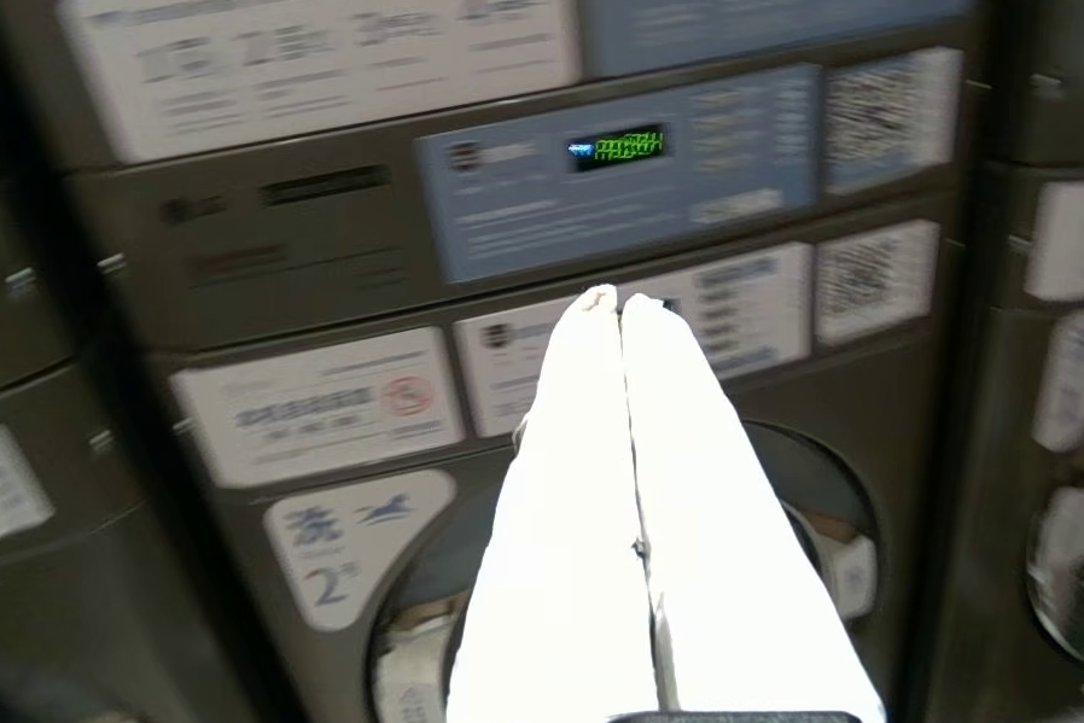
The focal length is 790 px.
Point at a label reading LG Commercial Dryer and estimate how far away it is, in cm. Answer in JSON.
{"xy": [237, 57], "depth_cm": 46.9}
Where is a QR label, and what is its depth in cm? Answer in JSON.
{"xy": [880, 262], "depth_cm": 65.6}
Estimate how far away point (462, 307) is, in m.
0.575
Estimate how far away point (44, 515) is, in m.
0.593
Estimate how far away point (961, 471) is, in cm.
82.7
